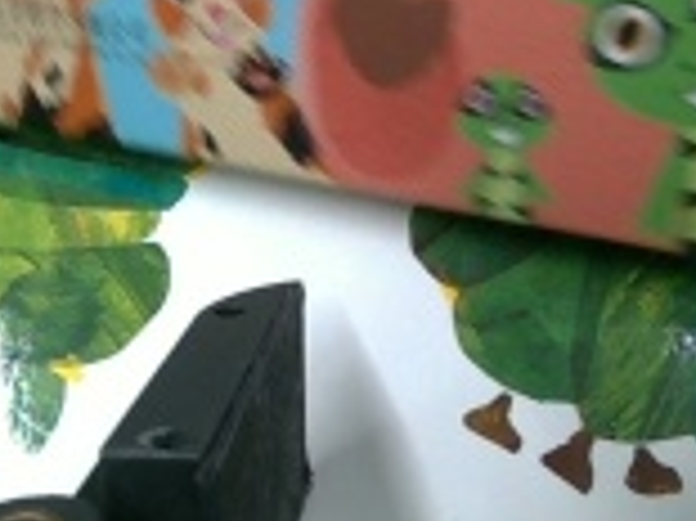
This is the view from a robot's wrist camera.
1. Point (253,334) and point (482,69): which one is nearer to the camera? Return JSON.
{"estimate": "point (253,334)"}
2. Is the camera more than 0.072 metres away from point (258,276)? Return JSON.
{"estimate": true}
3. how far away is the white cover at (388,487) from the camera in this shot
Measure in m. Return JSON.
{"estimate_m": 0.107}
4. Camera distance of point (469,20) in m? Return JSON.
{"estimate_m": 0.109}
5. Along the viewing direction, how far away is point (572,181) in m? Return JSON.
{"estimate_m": 0.112}
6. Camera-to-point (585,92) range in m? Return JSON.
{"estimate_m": 0.108}
